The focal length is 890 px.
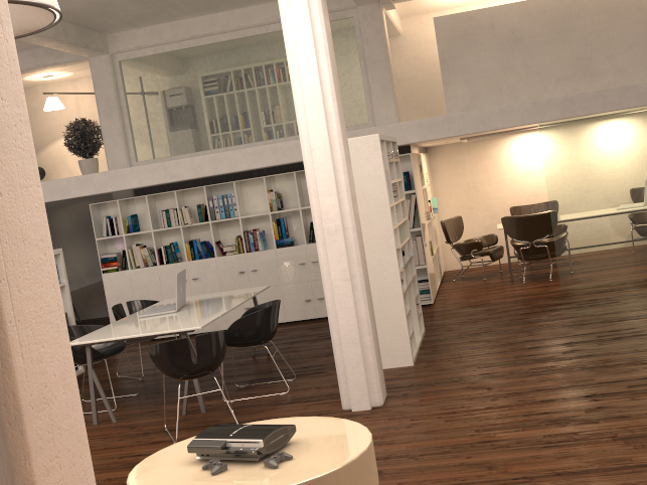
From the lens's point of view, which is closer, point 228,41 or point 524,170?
point 228,41

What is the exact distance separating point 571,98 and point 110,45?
779 cm

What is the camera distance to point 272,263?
585 inches

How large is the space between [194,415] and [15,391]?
7.37 metres

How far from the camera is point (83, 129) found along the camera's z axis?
16645 millimetres

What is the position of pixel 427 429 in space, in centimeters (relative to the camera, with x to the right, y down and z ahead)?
(90, 163, 774)

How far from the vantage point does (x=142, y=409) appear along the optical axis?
1030 centimetres

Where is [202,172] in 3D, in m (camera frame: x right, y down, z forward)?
(-1.95, -1.13, 14.49)

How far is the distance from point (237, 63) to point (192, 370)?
7.95m

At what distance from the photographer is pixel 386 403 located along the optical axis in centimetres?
880

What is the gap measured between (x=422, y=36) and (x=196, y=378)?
11.6 meters

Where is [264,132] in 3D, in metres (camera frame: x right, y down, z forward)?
(-1.02, -1.89, 15.33)

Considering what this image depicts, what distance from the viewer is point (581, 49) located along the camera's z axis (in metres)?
14.7

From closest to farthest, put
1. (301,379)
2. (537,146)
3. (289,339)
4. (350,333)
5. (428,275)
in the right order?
(350,333) < (301,379) < (289,339) < (428,275) < (537,146)

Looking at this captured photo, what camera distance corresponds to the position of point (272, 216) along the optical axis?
14860mm

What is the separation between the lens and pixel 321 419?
6.45 meters

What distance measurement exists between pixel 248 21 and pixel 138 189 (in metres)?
3.47

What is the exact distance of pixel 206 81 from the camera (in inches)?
607

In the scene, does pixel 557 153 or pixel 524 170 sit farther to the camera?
pixel 524 170

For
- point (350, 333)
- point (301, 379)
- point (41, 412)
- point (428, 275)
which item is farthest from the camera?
point (428, 275)

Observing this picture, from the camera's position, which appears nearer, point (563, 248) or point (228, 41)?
point (563, 248)

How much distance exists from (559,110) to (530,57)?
5.79 ft

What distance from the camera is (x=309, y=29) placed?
843cm
